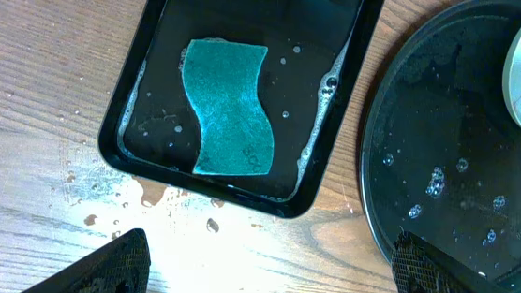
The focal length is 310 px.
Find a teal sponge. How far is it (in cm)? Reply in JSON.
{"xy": [229, 108], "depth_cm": 28.0}
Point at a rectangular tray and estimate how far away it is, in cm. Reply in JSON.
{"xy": [122, 124], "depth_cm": 26.0}
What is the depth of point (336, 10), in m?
0.302
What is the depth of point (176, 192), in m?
0.283
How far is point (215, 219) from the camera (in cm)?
29.4
